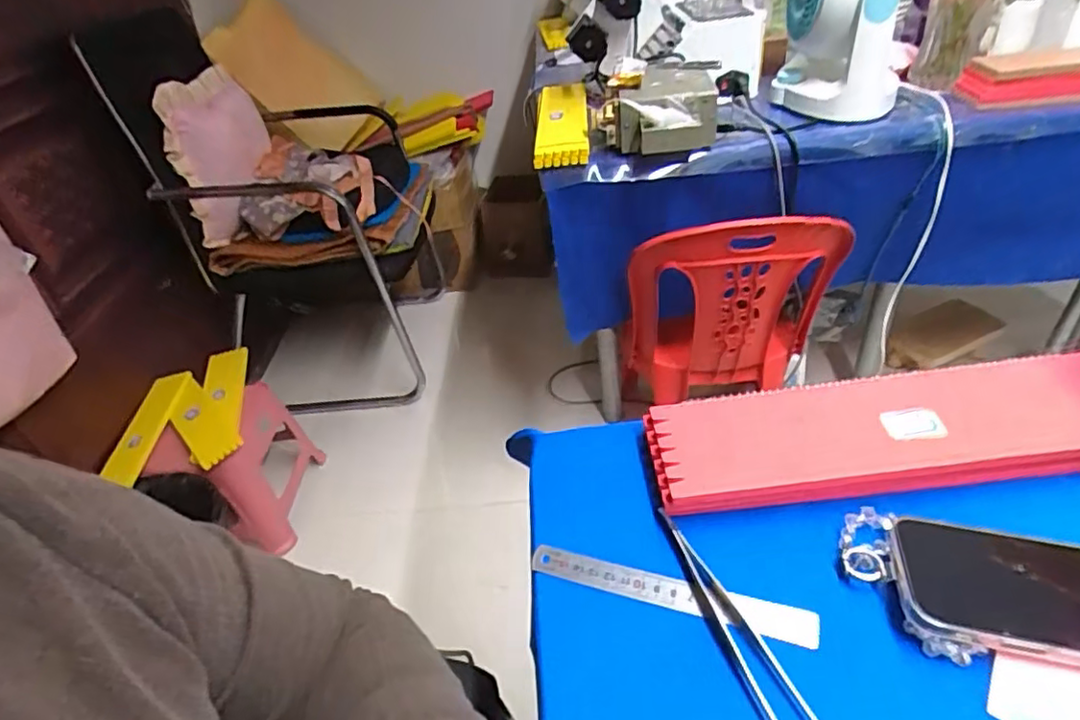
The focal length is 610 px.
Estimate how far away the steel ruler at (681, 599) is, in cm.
38.0
